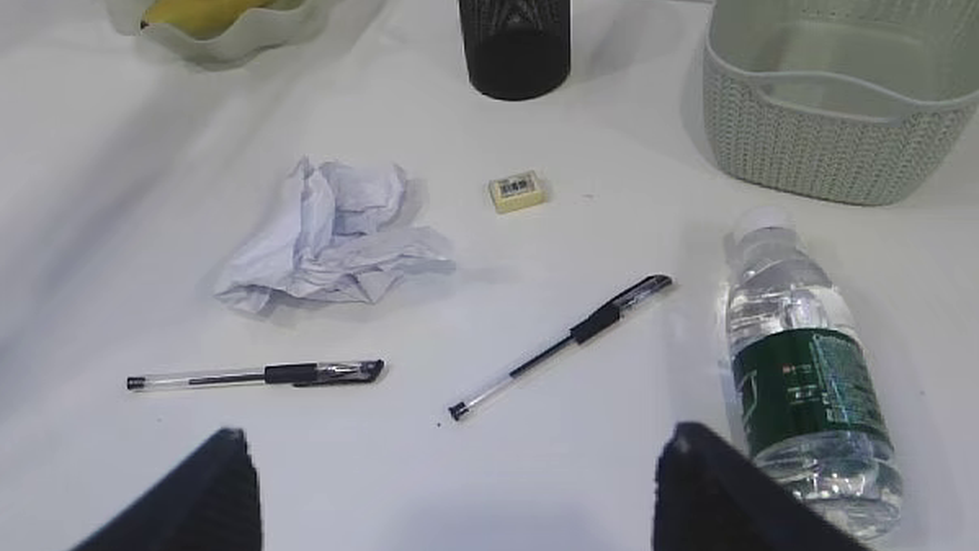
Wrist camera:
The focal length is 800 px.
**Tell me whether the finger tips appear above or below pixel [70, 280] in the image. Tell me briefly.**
The finger tips appear below pixel [70, 280] in the image.

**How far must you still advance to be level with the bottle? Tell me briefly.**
About 18.5 centimeters.

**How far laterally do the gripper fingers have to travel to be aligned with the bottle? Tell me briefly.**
15.8 centimeters to the right or so.

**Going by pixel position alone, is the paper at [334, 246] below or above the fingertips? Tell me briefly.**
In the photo, the paper at [334, 246] is above the fingertips.

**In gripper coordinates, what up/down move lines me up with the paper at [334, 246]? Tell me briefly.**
It's 10.1 centimeters down in the gripper's frame.

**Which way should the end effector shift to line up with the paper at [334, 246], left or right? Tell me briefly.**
Left!

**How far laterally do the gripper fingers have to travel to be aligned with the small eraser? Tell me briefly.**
It comes to 4.8 centimeters to the right.

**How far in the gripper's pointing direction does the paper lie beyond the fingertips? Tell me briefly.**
Approximately 33.3 centimeters.

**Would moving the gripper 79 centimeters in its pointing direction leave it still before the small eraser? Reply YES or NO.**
NO

